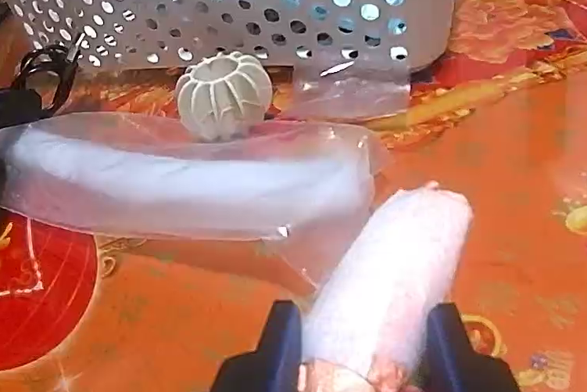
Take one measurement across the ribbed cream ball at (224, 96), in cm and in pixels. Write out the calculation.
Actual size ≈ 4.3 cm
Edges: (178, 115), (269, 79)
Size in pixels = sqrt((269 - 178)^2 + (115 - 79)^2) = 98 px
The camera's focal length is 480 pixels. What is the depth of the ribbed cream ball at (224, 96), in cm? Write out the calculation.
Distance from the camera = focal length * actual size / size in pixels = 480 * 4.3 / 98 = 21.1 cm
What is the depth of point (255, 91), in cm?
20.1
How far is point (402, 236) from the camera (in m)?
0.137
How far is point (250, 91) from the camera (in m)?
0.199
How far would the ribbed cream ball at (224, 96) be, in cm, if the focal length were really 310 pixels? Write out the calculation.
Distance from the camera = focal length * actual size / size in pixels = 310 * 4.3 / 98 = 13.6 cm
